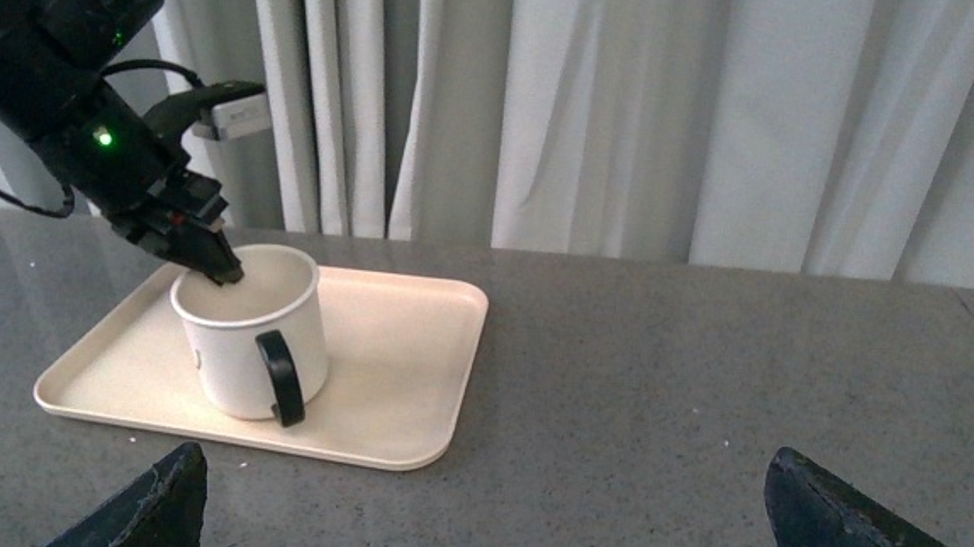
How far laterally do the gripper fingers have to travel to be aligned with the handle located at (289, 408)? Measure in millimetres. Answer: 99 mm left, approximately.
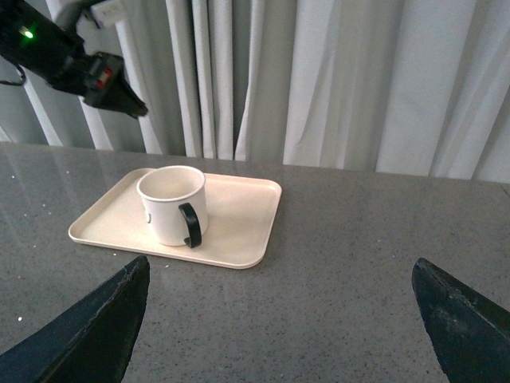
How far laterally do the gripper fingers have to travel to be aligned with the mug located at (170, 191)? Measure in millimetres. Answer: 140 mm left, approximately.
